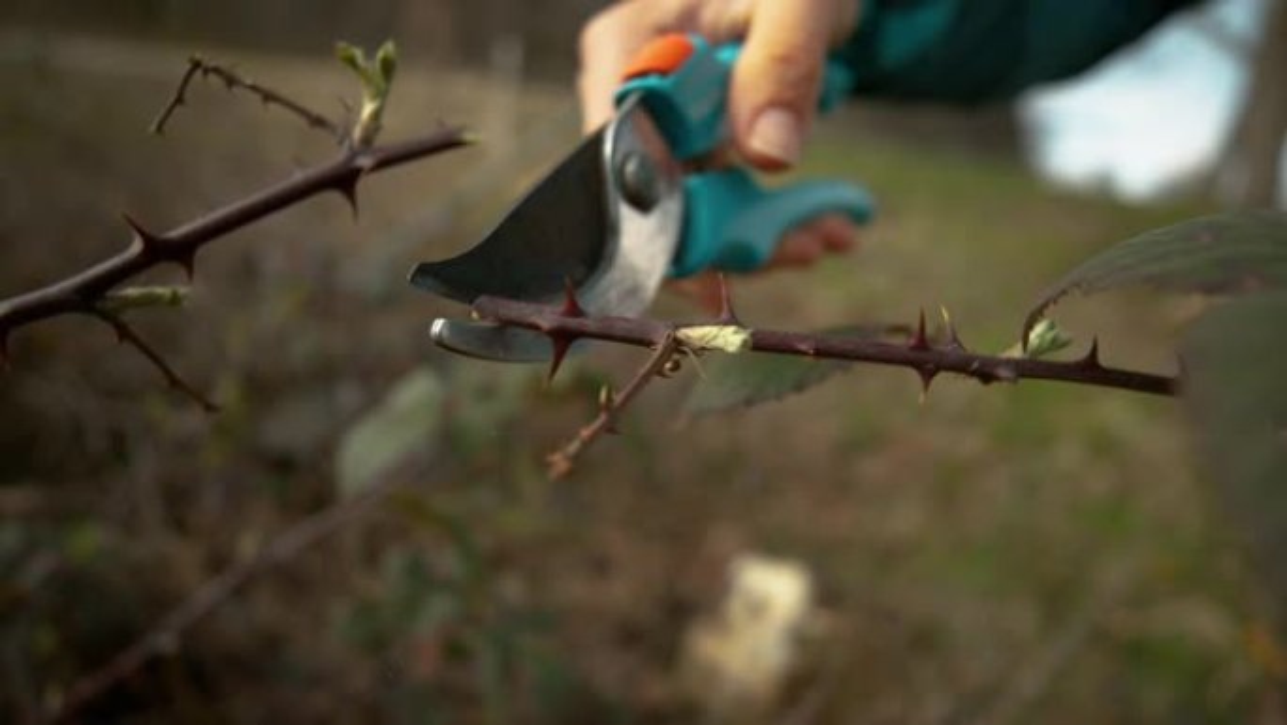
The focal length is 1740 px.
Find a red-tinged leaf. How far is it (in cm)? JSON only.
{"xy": [768, 373], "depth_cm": 45.7}
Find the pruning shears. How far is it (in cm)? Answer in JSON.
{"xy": [636, 208], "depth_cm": 54.1}
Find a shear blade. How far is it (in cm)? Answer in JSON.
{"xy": [571, 241], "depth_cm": 49.8}
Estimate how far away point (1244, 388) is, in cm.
30.2
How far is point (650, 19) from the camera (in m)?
0.615
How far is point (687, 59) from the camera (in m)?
0.564
